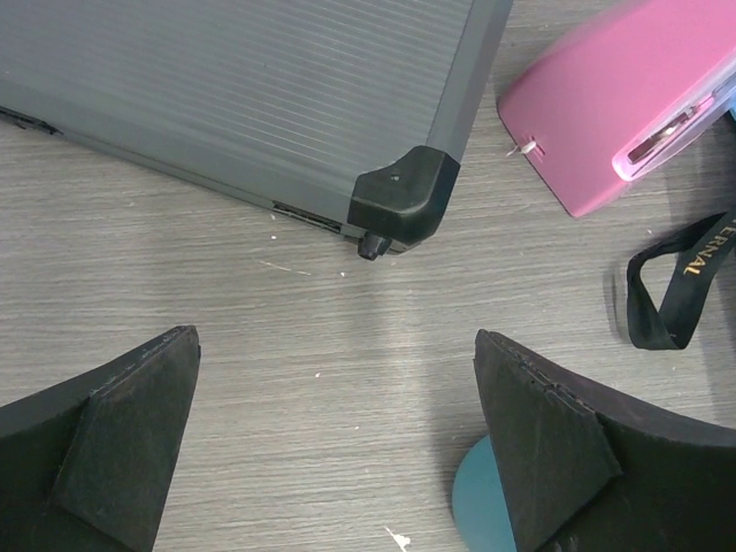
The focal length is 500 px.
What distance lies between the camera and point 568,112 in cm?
30.9

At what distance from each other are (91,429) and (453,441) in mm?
301

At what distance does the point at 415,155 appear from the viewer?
26.2cm

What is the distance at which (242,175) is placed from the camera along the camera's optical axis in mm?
264

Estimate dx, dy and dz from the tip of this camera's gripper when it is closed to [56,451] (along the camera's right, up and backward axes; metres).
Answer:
(-0.038, -0.008, 0.075)

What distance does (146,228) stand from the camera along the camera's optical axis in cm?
34.9

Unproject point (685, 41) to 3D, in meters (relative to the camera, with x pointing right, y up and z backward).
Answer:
(0.143, 0.106, -0.229)

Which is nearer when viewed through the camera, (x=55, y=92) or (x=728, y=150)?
(x=55, y=92)

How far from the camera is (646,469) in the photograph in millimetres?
68

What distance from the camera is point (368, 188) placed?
259mm

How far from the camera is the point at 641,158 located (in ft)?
0.99

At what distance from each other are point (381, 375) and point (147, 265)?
18.4cm

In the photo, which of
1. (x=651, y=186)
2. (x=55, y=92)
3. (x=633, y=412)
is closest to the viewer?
(x=633, y=412)

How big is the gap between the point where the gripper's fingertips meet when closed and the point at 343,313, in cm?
20.5

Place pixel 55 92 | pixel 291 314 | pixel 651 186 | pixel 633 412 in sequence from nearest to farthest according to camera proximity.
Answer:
pixel 633 412, pixel 55 92, pixel 291 314, pixel 651 186

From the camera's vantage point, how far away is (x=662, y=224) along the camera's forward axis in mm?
372

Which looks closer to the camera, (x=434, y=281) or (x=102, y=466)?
(x=102, y=466)

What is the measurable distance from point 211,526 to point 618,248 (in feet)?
1.15

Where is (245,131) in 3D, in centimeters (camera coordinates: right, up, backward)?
(-6.5, 7.6, -25.8)

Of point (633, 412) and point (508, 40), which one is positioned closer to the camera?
point (633, 412)

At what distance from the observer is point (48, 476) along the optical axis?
0.236 ft

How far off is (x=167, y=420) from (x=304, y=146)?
0.568 feet

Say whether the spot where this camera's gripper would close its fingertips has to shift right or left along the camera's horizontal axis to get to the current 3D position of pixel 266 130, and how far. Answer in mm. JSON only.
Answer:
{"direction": "left", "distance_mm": 43}

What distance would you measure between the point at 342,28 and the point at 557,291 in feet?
0.75

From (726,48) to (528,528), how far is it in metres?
0.22

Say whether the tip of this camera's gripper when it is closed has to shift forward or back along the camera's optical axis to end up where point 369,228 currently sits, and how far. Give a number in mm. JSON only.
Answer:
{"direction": "forward", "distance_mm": 120}

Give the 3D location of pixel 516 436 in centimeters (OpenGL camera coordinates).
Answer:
(3.4, -3.7, -11.6)
